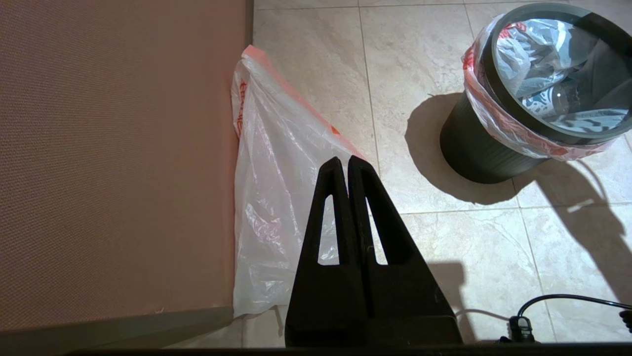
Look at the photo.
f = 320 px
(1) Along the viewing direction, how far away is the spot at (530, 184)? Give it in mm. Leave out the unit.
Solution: 734
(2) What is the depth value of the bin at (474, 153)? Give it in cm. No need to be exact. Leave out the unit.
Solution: 65
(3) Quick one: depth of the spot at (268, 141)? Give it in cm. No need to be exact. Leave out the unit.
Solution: 52
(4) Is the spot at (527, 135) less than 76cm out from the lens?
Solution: yes
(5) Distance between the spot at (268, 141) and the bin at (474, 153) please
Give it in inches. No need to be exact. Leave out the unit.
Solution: 16
